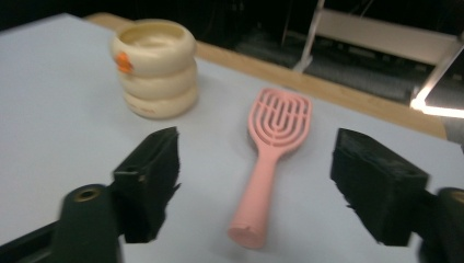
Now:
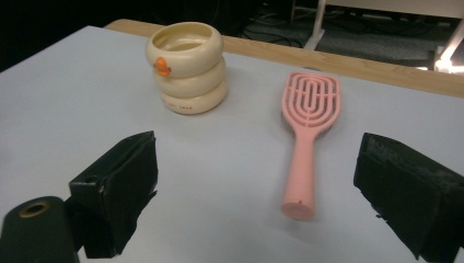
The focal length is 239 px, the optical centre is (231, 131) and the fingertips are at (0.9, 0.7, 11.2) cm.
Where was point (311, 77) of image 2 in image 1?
[284, 95]
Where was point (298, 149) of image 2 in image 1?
[258, 169]
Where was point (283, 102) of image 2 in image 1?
[251, 117]
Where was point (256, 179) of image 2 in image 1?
[209, 196]
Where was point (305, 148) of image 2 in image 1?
[266, 168]
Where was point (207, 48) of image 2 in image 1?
[177, 50]
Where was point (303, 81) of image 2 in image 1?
[275, 98]
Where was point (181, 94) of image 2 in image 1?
[143, 95]
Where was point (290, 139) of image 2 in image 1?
[253, 157]
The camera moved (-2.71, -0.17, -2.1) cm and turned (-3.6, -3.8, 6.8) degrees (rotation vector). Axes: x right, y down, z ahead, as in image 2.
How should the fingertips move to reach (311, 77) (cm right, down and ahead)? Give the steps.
Match in image 1: (284, 95)
Lens distortion: small
With the camera's turn undone = (284, 95) rotated by (3.6, 3.8, -6.8) degrees = (296, 72)
Disparity in x = 296 - 311 = -15 px
Pixels from centre = 296 - 231 = 65 px
Depth = (focal length * move right - pixels from centre * move ahead) / disparity = (239 * (-2.71) - 65 * (-2.1)) / (-15) = (-647.69 - (-136.5)) / (-15) = -511.19 / (-15) = 34.1 cm
Right of the camera = (x - centre x) * depth / focal length = (311 - 231) * 34.1 / 239 = 11.4 cm
Down from the camera = (y - centre y) * depth / focal length = (77 - 131) * 34.1 / 239 = -7.7 cm
Offset = (right, down, depth) - fingertips = (11.4, -7.7, 34.1) - (0.9, 0.7, 11.2) = (10.5, -8.4, 22.9) cm
Between the fingers? no
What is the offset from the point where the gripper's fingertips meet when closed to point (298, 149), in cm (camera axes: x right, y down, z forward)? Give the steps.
Match in image 1: (258, 169)
Lens distortion: small
With the camera's turn undone = (258, 169) rotated by (3.6, 3.8, -6.8) degrees = (277, 150)
Disparity in x = 277 - 298 = -21 px
Pixels from centre = 277 - 231 = 46 px
Depth = (focal length * move right - pixels from centre * move ahead) / disparity = (239 * (-2.71) - 46 * (-2.1)) / (-21) = (-647.69 - (-96.6)) / (-21) = -551.09 / (-21) = 26.2 cm
Right of the camera = (x - centre x) * depth / focal length = (298 - 231) * 26.2 / 239 = 7.3 cm
Down from the camera = (y - centre y) * depth / focal length = (149 - 131) * 26.2 / 239 = 2.0 cm
Offset = (right, down, depth) - fingertips = (7.3, 2.0, 26.2) - (0.9, 0.7, 11.2) = (6.4, 1.3, 15.0) cm
Between the fingers? no
